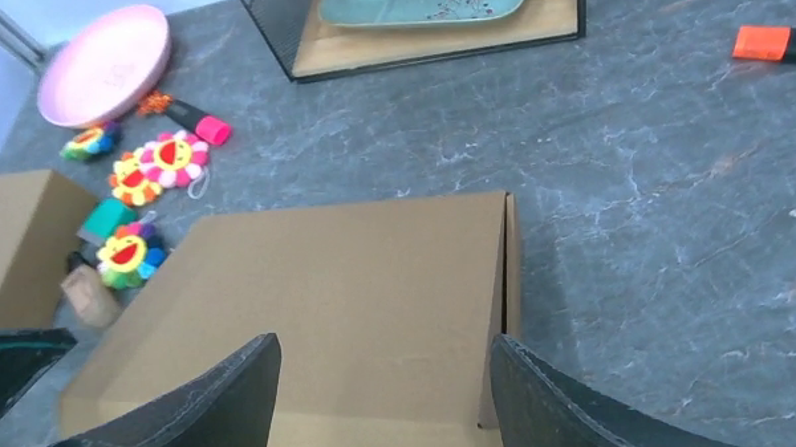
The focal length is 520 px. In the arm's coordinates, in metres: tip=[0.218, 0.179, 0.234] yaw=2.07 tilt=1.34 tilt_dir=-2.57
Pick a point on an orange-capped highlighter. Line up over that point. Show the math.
Orange-capped highlighter: pixel (759, 43)
Spot straight below the gripper: (454, 413)
Error right in the image ~ 0.230 m
Error up in the image ~ 0.280 m
Image right, in the arm's axes = (cos(yaw), sin(yaw)) = (cos(2.07), sin(2.07)) = (-0.479, 0.878)
Image up, in the arm's axes = (-sin(yaw), cos(yaw)) = (-0.878, -0.479)
Move = error right * image right + error up * image up = 0.230 * (-0.479, 0.878) + 0.280 * (-0.878, -0.479) = (-0.356, 0.068) m
New position = tip + move = (0.218, 0.179) + (-0.356, 0.068) = (-0.138, 0.247) m
Length of the move = sqrt((-0.356)**2 + 0.068**2) = 0.362 m
Lined up before moving (within 0.02 m)? 0.362 >= 0.02, so no
